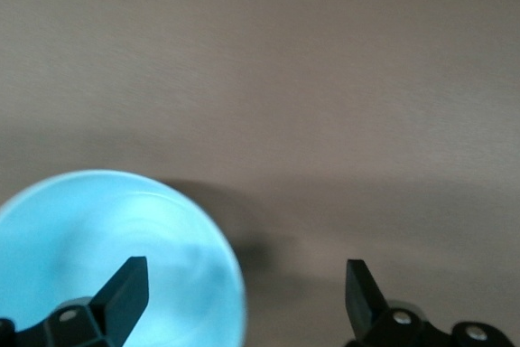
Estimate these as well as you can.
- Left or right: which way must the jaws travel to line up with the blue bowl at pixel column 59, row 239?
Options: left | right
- left
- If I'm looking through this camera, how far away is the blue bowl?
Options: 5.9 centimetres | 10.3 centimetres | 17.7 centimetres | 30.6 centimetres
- 17.7 centimetres
